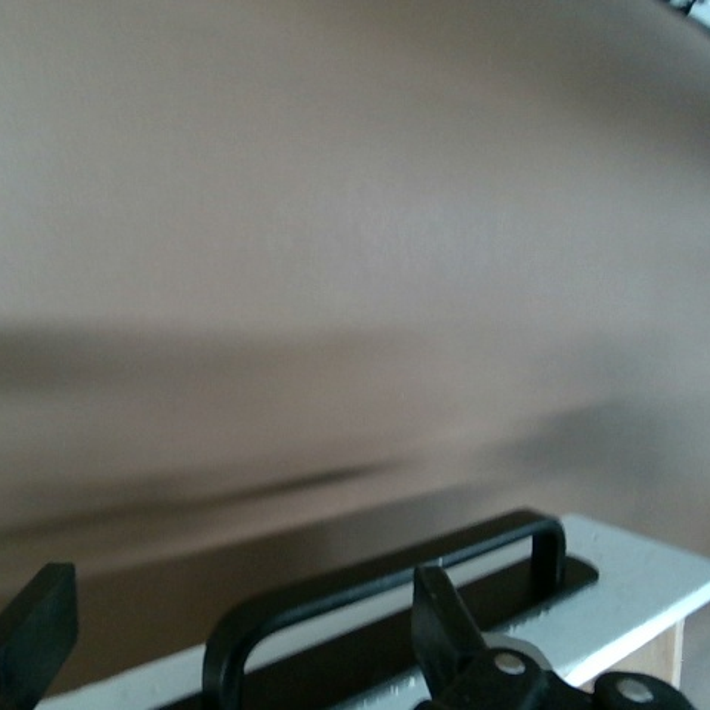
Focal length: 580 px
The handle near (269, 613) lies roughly 3.2 cm from the fingertips.
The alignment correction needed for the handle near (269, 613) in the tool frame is 0.6 cm to the right and 2.3 cm down.
